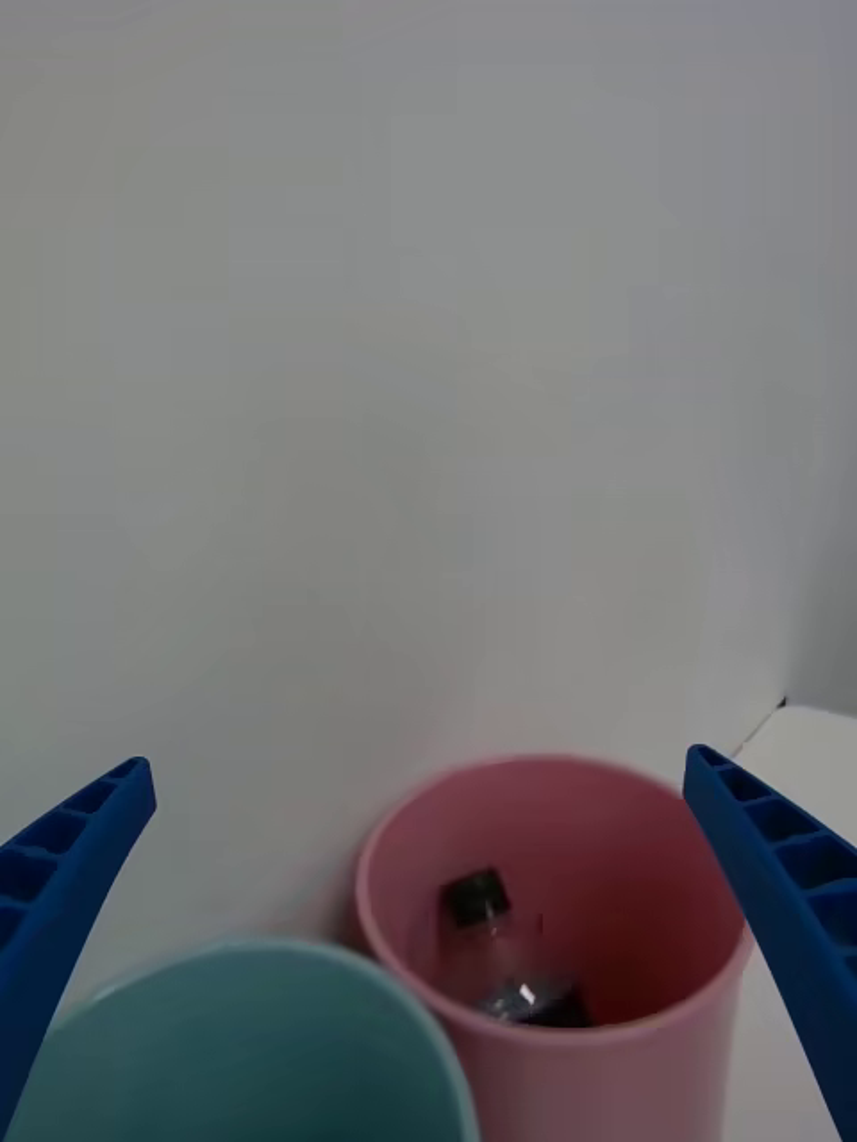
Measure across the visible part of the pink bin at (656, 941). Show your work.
True span ≈ 14.0 cm
Edges: (372, 949), (748, 949)
Apparent span = 748 - 372 = 376 px
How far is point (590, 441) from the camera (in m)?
0.42
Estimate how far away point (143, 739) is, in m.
0.25
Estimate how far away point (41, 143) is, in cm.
19.5
